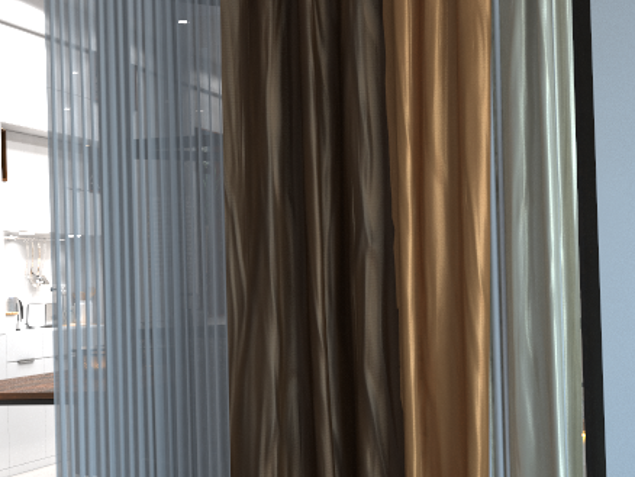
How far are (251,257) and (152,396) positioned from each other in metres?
0.49

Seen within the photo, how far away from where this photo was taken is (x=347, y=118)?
9.93ft

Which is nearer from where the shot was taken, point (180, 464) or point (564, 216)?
point (564, 216)

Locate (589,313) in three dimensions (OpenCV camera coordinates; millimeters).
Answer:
(678, 188, 3161)

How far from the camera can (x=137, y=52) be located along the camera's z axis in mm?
3304

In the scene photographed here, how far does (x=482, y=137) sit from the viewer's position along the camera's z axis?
9.59 feet

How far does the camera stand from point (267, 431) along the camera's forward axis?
117 inches

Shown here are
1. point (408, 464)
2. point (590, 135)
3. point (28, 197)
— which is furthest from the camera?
point (28, 197)

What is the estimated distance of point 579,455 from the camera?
2877 mm

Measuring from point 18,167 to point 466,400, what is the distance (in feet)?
23.5

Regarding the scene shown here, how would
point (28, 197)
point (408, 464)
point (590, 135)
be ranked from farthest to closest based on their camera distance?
point (28, 197), point (590, 135), point (408, 464)

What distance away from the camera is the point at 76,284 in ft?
10.8

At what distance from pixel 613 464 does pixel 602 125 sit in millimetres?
792

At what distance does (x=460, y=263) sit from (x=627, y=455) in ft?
1.95

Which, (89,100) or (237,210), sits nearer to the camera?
(237,210)

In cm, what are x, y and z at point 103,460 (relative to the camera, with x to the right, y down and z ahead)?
(-53, 55, 327)

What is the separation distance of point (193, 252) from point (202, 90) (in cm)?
40

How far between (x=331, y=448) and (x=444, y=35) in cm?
100

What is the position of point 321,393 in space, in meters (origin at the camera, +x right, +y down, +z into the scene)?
(0.01, 0.36, 2.97)

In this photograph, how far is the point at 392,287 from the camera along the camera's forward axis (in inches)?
119

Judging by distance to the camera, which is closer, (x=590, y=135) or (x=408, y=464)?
(x=408, y=464)

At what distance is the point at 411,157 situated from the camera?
296 centimetres

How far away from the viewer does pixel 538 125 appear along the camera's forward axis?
293 centimetres
